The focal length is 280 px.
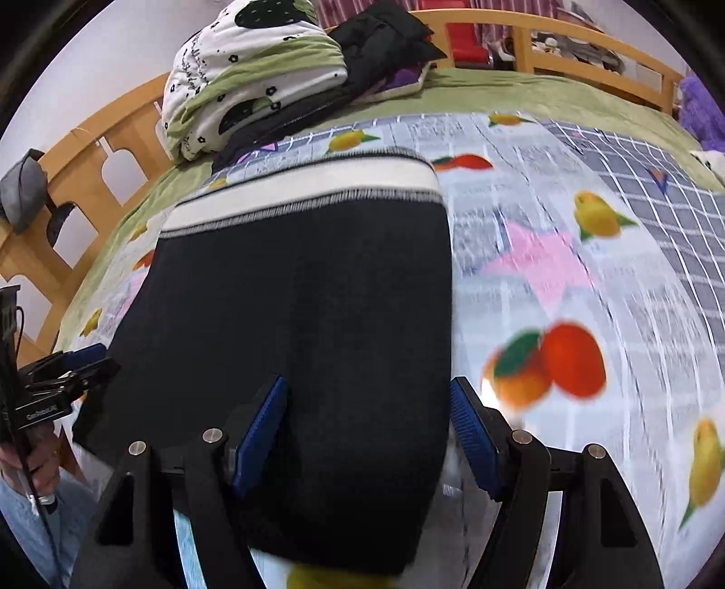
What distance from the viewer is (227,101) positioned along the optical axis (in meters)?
0.444

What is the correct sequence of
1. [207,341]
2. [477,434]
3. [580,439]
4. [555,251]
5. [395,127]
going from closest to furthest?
[477,434]
[580,439]
[207,341]
[555,251]
[395,127]

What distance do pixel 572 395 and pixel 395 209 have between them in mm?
151

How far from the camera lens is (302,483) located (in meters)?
0.101

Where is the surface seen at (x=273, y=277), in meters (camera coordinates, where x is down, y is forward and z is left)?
(-0.018, 0.159, 0.056)

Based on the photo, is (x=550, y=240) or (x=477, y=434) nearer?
(x=477, y=434)

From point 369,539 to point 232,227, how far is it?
0.218m

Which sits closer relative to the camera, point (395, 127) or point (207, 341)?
point (207, 341)

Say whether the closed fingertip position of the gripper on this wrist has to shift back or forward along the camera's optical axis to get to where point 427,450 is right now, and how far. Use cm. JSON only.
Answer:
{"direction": "back", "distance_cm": 2.5}

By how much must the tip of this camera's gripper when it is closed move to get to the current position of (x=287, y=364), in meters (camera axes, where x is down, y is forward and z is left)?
(-0.009, 0.002, 0.040)

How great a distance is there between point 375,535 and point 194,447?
0.272 feet

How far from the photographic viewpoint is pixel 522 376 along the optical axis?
138 millimetres

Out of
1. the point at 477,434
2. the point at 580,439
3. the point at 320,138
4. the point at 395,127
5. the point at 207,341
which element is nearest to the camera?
the point at 477,434

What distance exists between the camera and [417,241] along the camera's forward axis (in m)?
0.147

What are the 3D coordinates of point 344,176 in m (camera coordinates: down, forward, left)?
(-0.088, 0.172, 0.016)

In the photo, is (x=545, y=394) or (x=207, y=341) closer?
(x=545, y=394)

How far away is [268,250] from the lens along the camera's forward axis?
0.170m

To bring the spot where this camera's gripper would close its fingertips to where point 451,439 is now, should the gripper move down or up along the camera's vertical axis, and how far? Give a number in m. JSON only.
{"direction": "down", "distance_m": 0.030}

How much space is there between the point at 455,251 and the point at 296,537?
0.209 metres

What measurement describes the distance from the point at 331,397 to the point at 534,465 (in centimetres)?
8.6

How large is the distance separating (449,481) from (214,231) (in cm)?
23.7

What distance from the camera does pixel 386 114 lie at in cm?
44.3

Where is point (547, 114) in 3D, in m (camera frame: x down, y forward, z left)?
(-0.367, 0.350, -0.340)

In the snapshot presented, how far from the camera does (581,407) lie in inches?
4.55

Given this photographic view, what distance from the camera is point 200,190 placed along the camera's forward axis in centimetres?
44.6

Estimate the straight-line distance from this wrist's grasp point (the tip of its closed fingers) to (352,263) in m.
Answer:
0.064

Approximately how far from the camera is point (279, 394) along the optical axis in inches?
4.23
